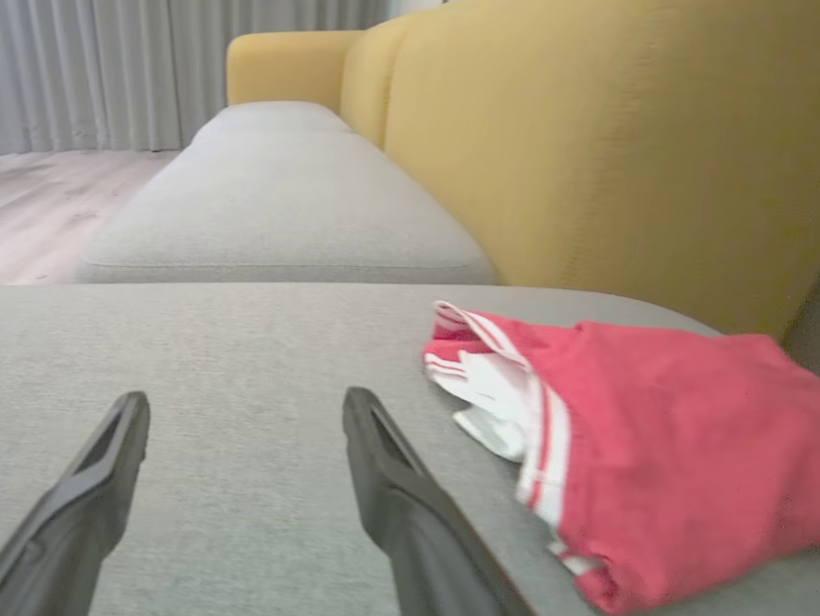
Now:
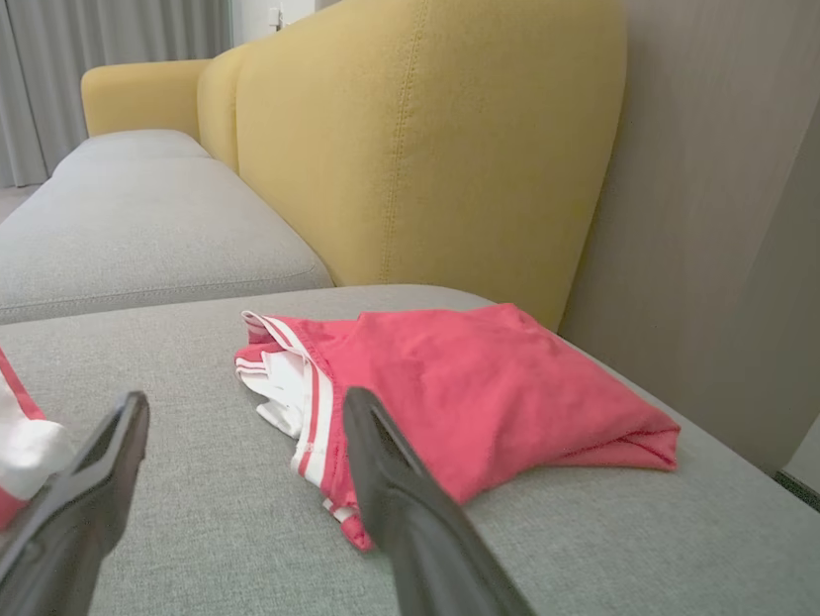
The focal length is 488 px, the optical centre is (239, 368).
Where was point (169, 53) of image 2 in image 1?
[318, 24]
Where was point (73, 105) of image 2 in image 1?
[215, 74]
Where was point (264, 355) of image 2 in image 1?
[462, 354]
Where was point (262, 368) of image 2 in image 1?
[460, 370]
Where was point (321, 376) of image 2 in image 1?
[550, 393]
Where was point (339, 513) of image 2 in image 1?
[573, 562]
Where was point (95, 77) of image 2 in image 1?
[242, 45]
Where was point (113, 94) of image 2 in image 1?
[257, 63]
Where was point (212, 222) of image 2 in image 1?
[365, 200]
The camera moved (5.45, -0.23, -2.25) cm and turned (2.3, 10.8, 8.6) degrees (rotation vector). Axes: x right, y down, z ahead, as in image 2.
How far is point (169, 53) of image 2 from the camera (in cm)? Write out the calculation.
Same point in image 1: (318, 24)
Lens distortion: small
With the camera's turn undone = (318, 24) rotated by (-2.3, -10.8, -8.6) degrees = (176, 53)
Shift in x = 176 − 169 = 7 px, too small to triangulate
Depth ≈ 322.3 cm
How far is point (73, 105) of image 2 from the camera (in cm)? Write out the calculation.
Same point in image 1: (215, 74)
Lens distortion: small
With the camera's turn undone = (215, 74) rotated by (-2.3, -10.8, -8.6) degrees = (79, 104)
Shift in x = 79 − 73 = 6 px, too small to triangulate
Depth ≈ 327.1 cm
